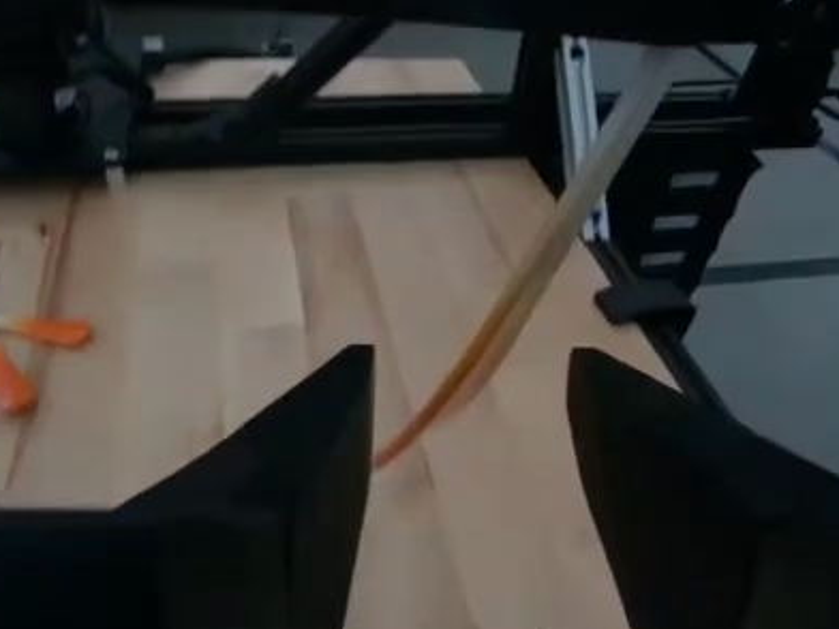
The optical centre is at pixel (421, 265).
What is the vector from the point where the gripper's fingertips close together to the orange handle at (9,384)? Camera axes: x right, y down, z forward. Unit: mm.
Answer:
(-208, 38, 222)
